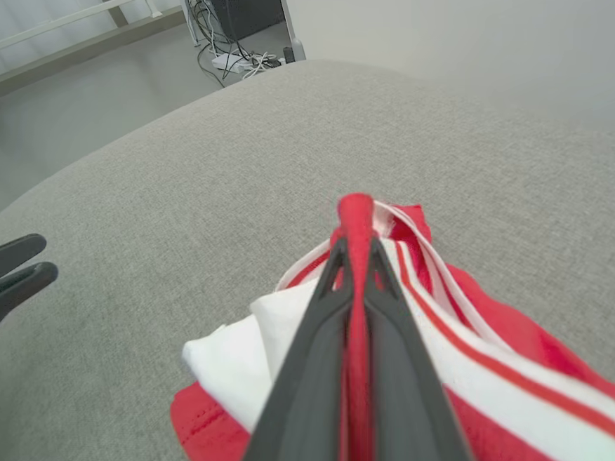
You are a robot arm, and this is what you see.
Q: Say how much deeper pixel x=452, y=109 sits than pixel x=406, y=170. (Unit: centimetres)
A: About 6.8 centimeters.
Q: Say which is more distant from the camera: pixel x=566, y=131 or pixel x=525, y=43.
A: I'd go with pixel x=525, y=43.
Q: Checking: how far is pixel x=118, y=377 from my camera right now? (Unit: centimetres)
A: 18.8 centimeters, roughly.
Q: Range to pixel x=592, y=74? (Unit: centimetres)
A: Roughly 43.3 centimeters from the viewpoint.
